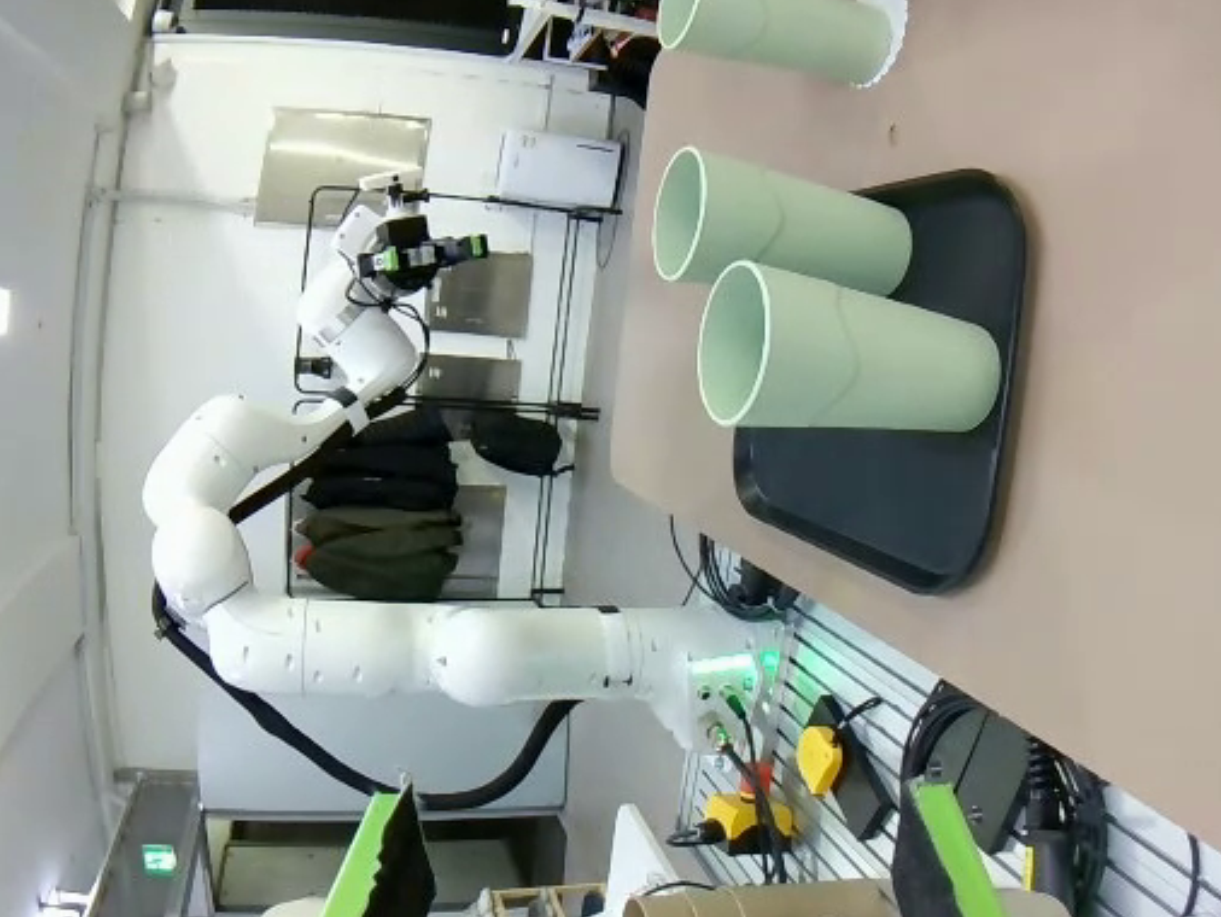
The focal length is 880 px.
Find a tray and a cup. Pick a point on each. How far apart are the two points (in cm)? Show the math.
Tray: pixel (894, 500), depth ≈ 57.5 cm
Cup: pixel (797, 353), depth ≈ 41.5 cm
Gap in the image plane ≈ 11.3 cm
Depth gap = 57.5 - 41.5 = 16.0 cm
Straight-line distance = √(gap in the image plane² + depth gap²) = √(11.3² + 16.0²) = 19.6 cm
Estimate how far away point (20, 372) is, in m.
3.043
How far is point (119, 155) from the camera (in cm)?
361.8
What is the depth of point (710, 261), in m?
0.506
